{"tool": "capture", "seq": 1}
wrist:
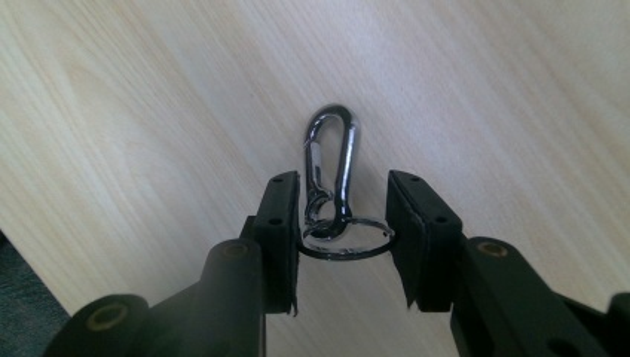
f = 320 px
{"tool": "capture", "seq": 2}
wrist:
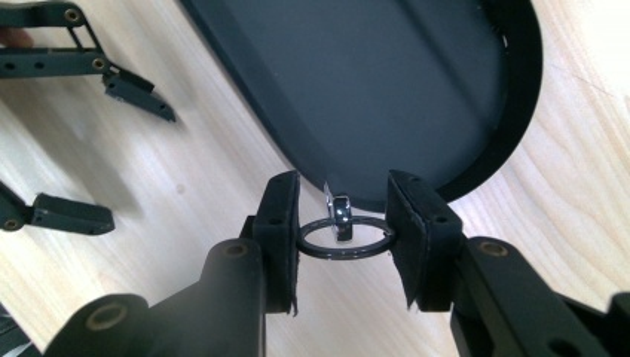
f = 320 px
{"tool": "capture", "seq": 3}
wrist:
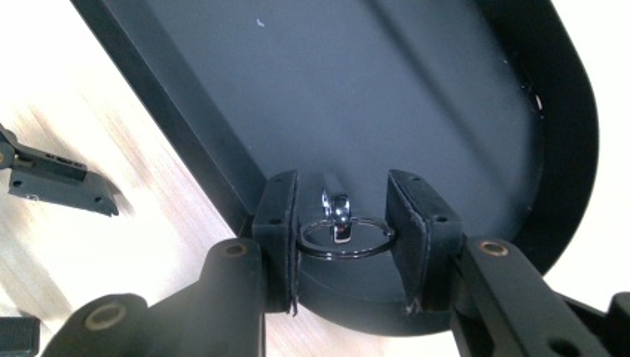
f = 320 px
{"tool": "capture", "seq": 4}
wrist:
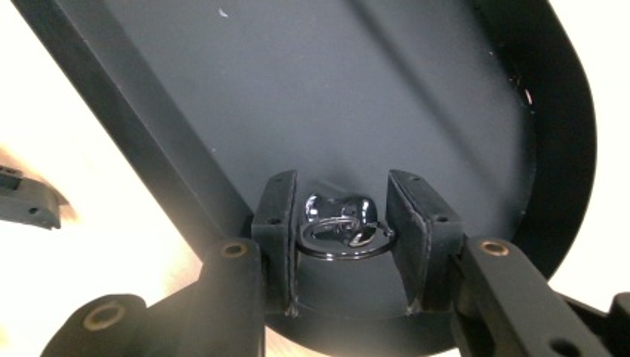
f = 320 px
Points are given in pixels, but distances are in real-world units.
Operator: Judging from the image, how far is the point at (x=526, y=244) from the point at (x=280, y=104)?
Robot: 12 centimetres
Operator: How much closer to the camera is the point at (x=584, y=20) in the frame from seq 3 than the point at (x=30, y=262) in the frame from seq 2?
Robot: 6 centimetres
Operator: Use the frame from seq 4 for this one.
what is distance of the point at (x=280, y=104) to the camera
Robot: 14 centimetres
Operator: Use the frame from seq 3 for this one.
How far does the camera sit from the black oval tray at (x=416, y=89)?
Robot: 16 centimetres
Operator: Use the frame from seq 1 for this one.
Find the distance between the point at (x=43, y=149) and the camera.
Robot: 13 centimetres
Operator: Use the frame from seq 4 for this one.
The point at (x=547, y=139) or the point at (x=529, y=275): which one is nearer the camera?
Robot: the point at (x=529, y=275)
